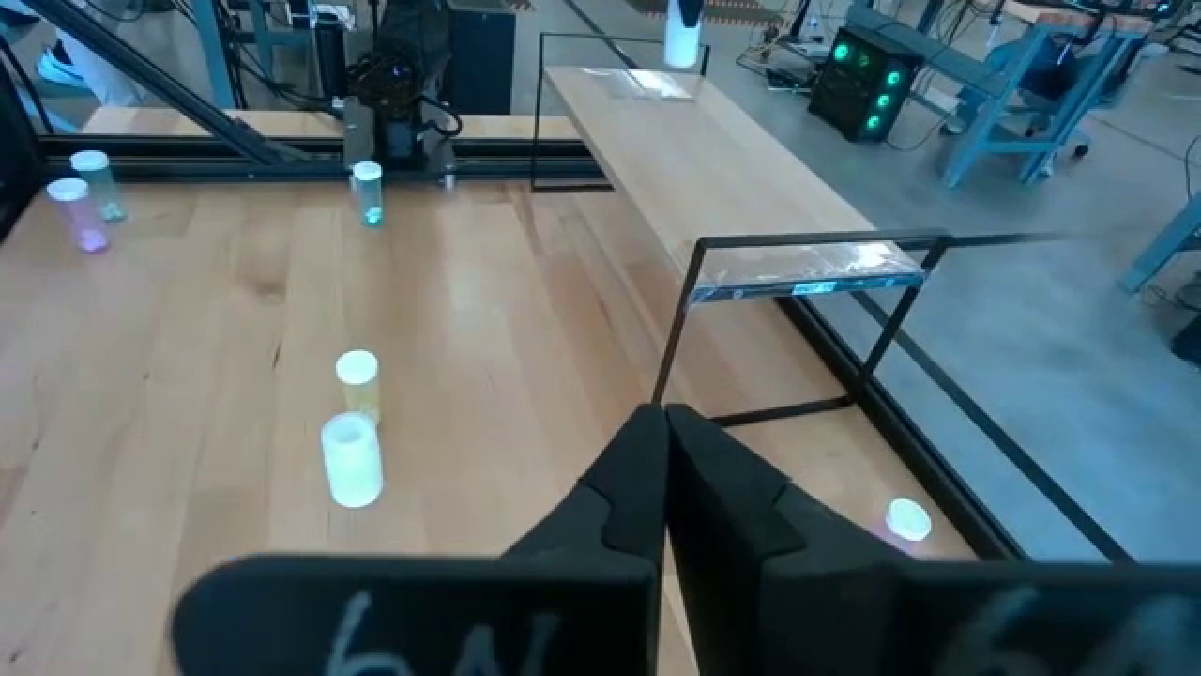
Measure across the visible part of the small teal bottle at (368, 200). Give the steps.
True size: about 6.7 cm
Edges: (367, 162), (369, 225)
Size in pixels = sqrt((369 - 367)^2 + (225 - 162)^2) = 63 px
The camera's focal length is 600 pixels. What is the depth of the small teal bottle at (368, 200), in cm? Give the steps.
Distance from the camera = focal length * true size / size in pixels = 600 * 6.7 / 63 = 63.8 cm
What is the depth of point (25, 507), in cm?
36.1
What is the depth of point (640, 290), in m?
0.630
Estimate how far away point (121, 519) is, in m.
0.365
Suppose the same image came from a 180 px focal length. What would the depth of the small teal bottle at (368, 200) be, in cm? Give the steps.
Distance from the camera = focal length * true size / size in pixels = 180 * 6.7 / 63 = 19.1 cm
